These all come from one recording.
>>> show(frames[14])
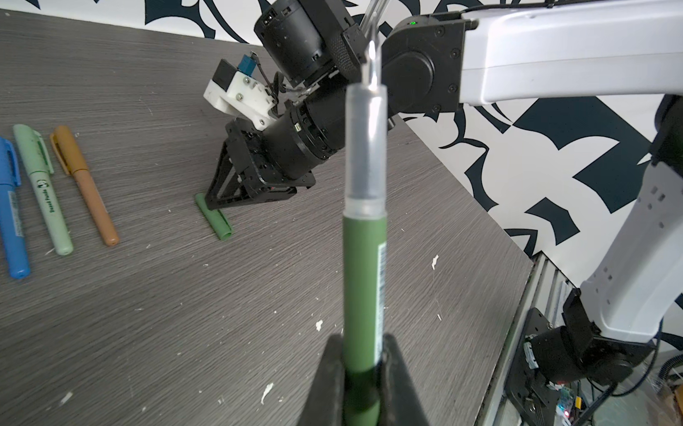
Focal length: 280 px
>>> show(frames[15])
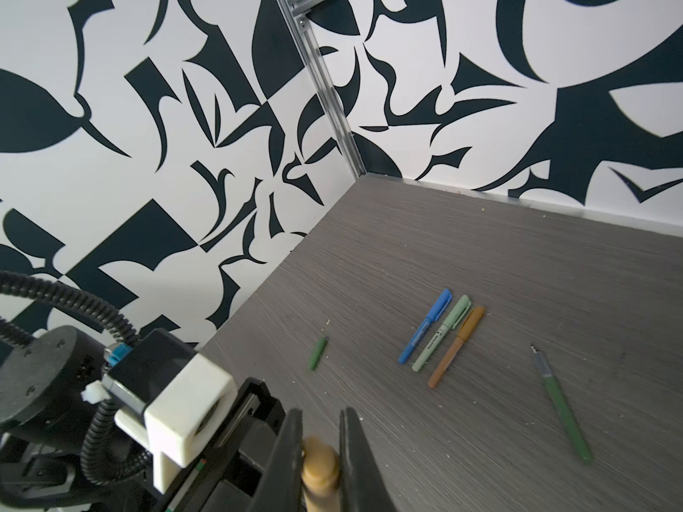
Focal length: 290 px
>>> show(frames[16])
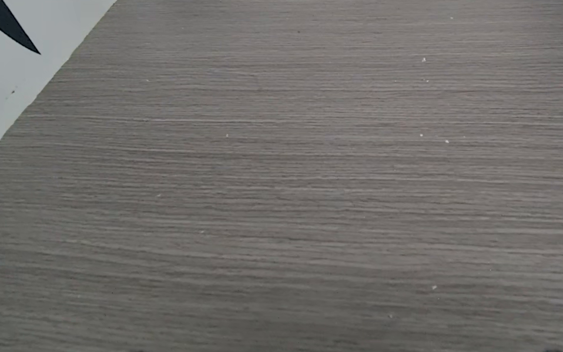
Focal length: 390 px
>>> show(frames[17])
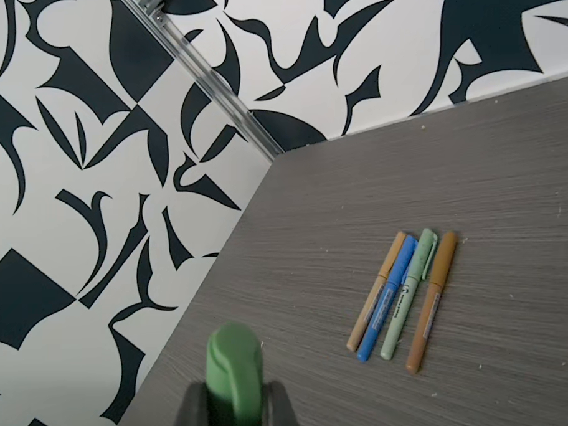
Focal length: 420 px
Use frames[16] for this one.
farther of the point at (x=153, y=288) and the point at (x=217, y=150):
The point at (x=217, y=150)
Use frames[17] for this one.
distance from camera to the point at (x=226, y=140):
90.2cm
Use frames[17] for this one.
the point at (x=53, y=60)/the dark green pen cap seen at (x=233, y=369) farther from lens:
The point at (x=53, y=60)
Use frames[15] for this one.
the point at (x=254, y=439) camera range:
16.6cm
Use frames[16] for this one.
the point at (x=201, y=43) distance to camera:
32.6cm
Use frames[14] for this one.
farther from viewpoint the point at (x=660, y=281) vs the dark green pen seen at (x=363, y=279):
The point at (x=660, y=281)
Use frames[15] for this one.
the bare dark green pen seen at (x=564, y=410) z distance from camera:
33.8cm
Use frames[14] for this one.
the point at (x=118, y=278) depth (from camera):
25.8cm
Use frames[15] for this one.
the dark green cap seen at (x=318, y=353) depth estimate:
51.4cm
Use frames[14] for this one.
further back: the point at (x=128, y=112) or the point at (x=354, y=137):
The point at (x=128, y=112)
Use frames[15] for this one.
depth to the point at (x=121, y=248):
55.6cm
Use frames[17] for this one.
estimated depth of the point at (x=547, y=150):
45.6cm
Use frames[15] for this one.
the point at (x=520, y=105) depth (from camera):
47.9cm
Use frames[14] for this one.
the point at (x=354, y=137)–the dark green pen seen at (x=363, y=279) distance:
3.2cm
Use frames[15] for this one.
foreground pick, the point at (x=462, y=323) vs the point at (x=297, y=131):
The point at (x=462, y=323)
